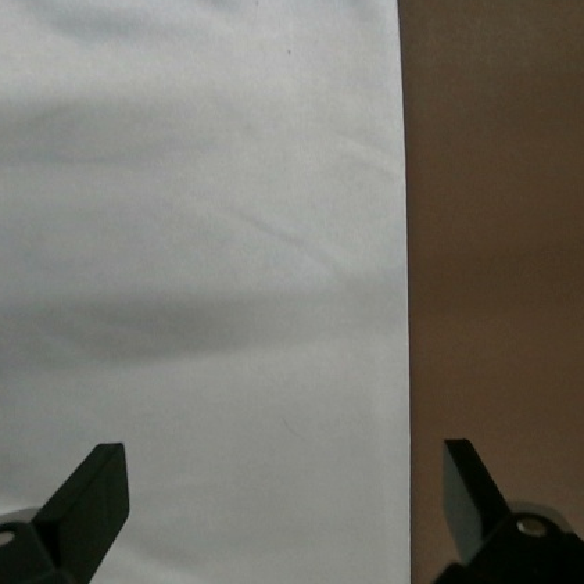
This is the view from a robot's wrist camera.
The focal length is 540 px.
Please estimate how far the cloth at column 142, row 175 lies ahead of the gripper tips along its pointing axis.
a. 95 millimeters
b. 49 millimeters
a. 95 millimeters

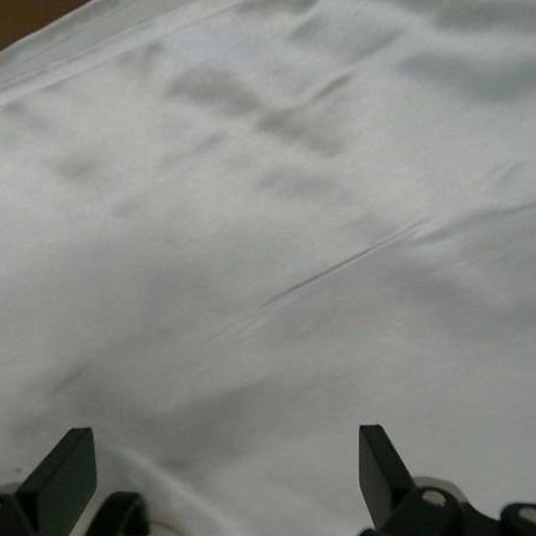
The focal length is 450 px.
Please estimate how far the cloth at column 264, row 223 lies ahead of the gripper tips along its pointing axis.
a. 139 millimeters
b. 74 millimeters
b. 74 millimeters

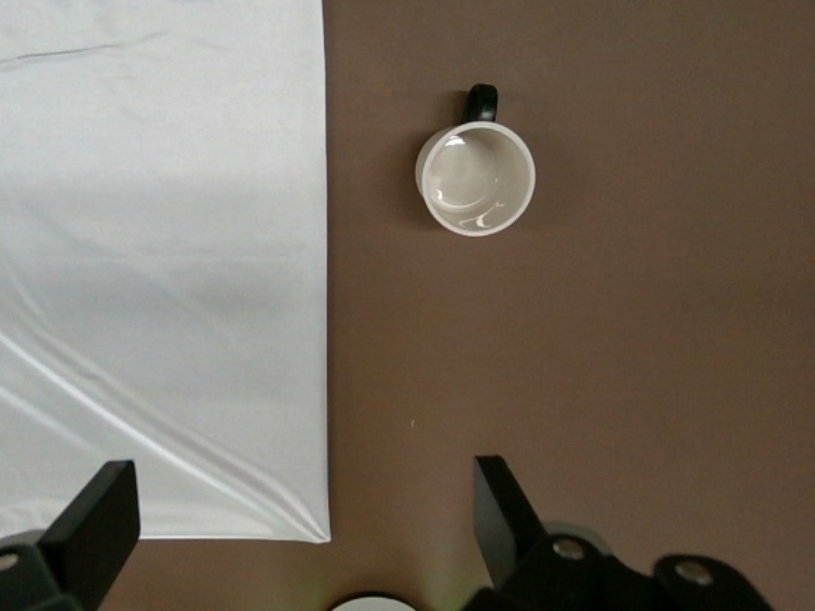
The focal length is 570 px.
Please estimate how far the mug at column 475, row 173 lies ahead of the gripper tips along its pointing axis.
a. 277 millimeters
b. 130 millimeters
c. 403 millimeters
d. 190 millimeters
c. 403 millimeters

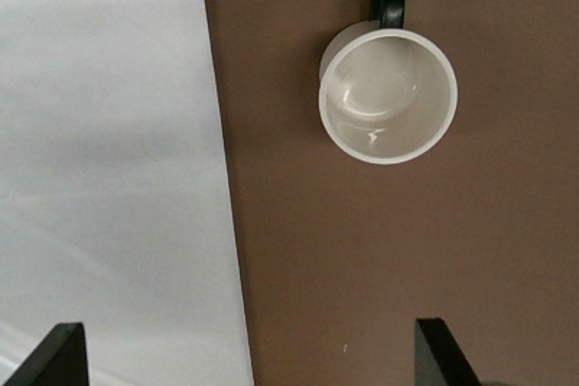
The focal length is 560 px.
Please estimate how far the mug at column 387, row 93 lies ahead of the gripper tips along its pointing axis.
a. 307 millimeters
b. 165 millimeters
a. 307 millimeters

